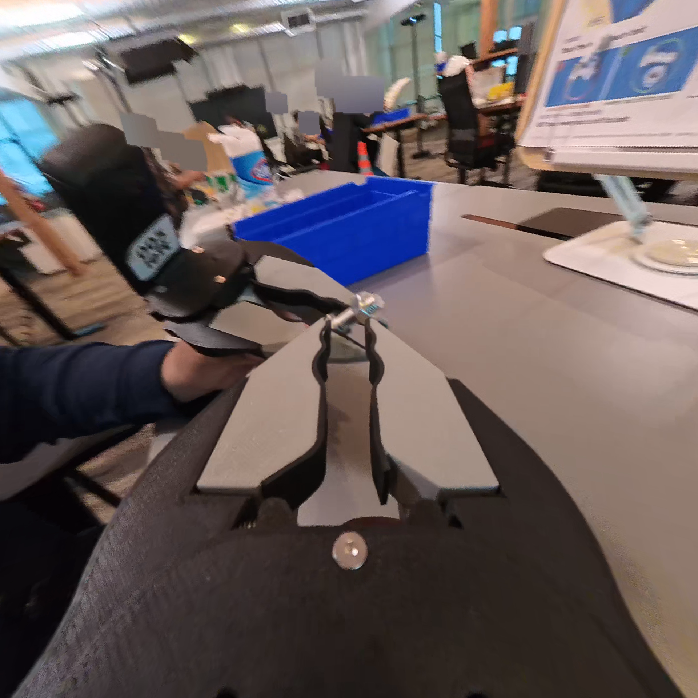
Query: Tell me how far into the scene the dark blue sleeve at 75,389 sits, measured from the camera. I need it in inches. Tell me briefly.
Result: The depth of the dark blue sleeve at 75,389 is 11.2 inches.
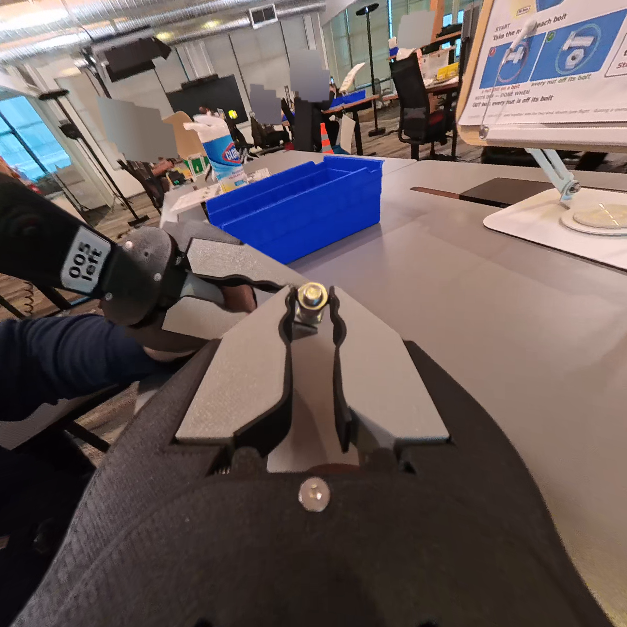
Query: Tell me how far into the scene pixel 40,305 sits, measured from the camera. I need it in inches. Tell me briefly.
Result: The depth of pixel 40,305 is 110.5 inches.
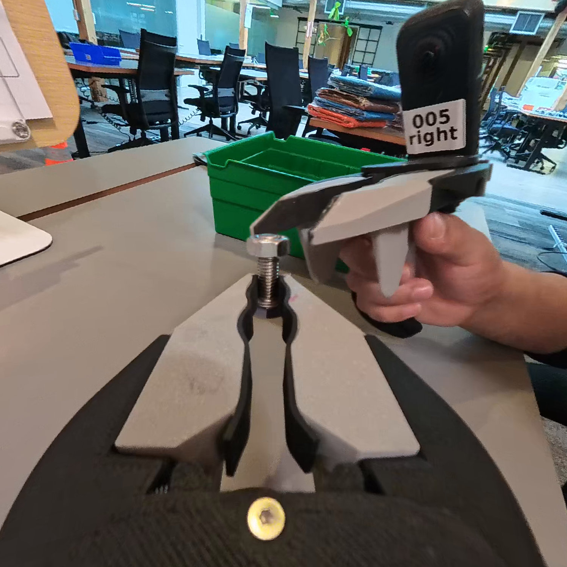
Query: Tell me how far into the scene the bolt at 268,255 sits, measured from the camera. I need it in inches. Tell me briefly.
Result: The depth of the bolt at 268,255 is 5.0 inches.
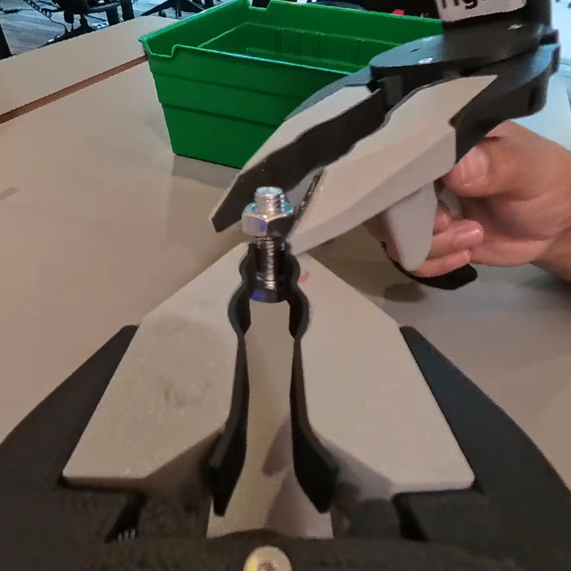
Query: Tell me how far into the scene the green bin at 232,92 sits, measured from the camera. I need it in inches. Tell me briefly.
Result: The depth of the green bin at 232,92 is 13.1 inches.
